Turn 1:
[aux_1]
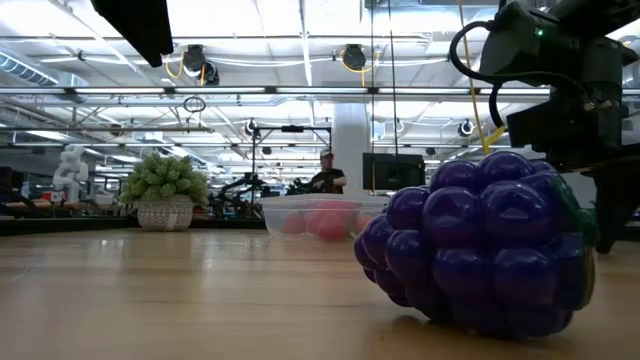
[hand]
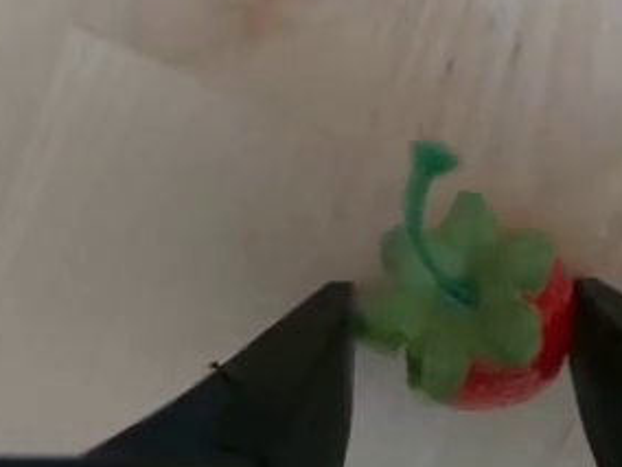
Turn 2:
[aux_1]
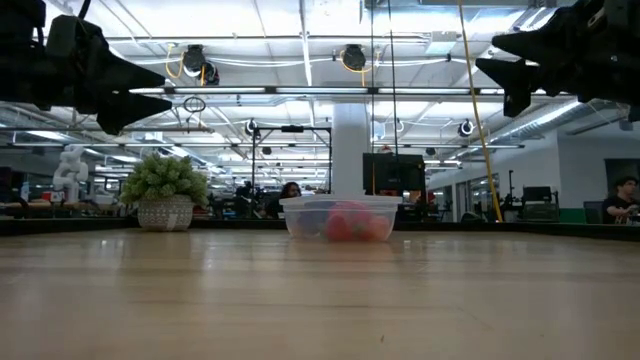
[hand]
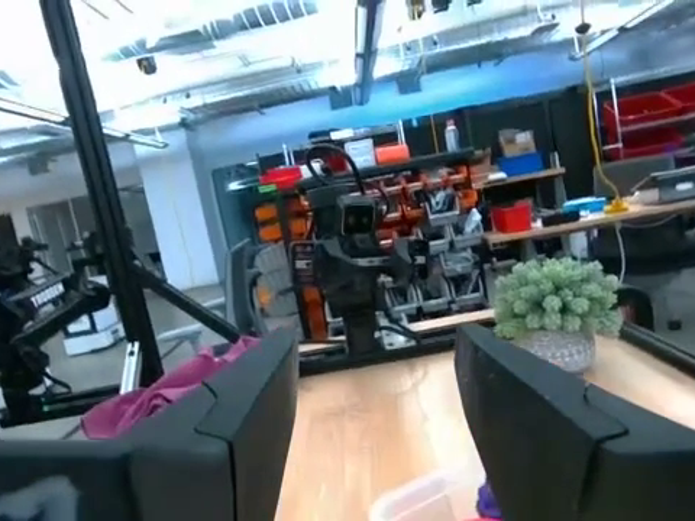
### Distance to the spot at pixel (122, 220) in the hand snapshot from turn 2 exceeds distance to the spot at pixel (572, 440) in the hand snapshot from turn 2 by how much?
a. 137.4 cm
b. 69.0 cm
b. 69.0 cm

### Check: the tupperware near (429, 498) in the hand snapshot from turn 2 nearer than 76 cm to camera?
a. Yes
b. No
a. Yes

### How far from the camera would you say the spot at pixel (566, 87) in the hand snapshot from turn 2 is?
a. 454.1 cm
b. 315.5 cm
a. 454.1 cm

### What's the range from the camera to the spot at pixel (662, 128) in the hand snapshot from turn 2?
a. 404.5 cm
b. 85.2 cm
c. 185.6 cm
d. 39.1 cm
a. 404.5 cm

